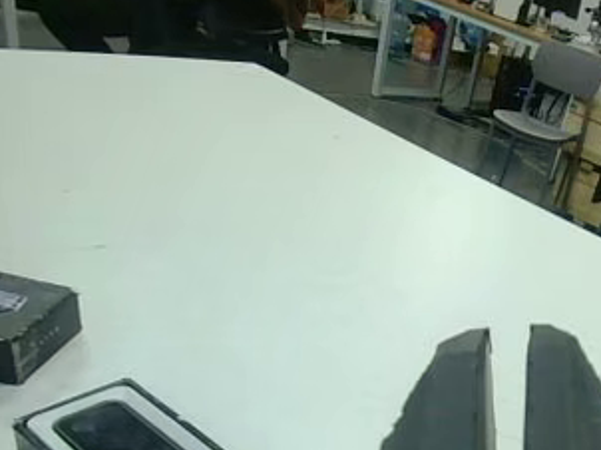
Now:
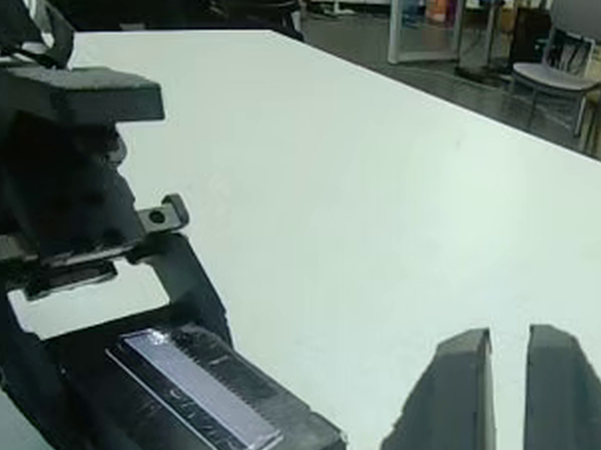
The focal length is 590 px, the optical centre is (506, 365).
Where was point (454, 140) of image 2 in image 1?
[431, 191]
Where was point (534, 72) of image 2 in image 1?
[513, 120]
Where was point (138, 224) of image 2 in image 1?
moved
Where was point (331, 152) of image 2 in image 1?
[310, 196]
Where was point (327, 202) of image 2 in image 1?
[302, 247]
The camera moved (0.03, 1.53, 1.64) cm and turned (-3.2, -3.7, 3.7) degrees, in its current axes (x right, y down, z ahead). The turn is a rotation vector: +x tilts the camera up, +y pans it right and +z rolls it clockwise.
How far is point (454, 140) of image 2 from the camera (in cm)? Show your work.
Same point in image 1: (431, 191)
Lens distortion: small
Without the rotation = (431, 191) rotated by (3.2, 3.7, -3.7) degrees = (456, 160)
Disparity in y = 160 - 140 = 20 px
Pixels from centre = 160 - 365 = -205 px
Depth = (focal length * move down - pixels from centre * move ahead) / disparity = (590 * 1.53 - (-205) * 1.64) / 20 = (902.7 - (-336.2)) / 20 = 1238.9 / 20 = 61.9 cm
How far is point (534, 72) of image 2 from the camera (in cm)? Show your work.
Same point in image 1: (513, 120)
Lens distortion: small
Without the rotation = (513, 120) rotated by (3.2, 3.7, -3.7) degrees = (534, 79)
Disparity in y = 79 - 72 = 7 px, too small to triangulate
Estimated depth ≈ 259.0 cm
